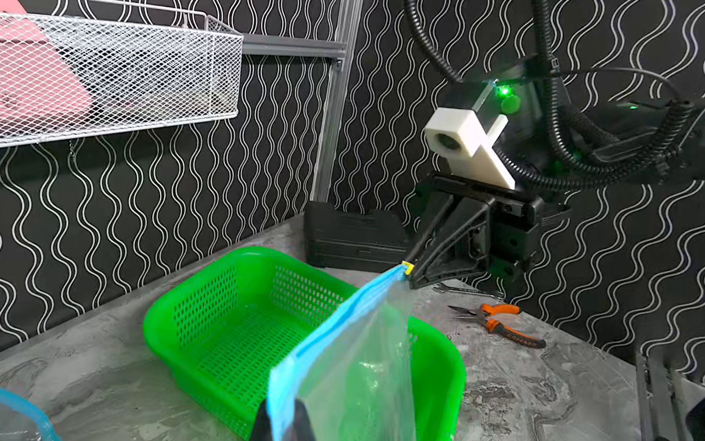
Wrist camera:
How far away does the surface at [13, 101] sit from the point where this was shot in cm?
26.4 cm

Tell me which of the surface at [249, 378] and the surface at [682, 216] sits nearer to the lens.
The surface at [249, 378]

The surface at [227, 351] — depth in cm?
51.1 cm

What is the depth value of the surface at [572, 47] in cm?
67.2 cm

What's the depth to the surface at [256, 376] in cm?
49.1 cm

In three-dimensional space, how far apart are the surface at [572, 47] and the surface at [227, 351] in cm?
73.3 cm

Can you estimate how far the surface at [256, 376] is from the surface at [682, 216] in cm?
71.9 cm

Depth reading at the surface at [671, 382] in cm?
71.0 cm

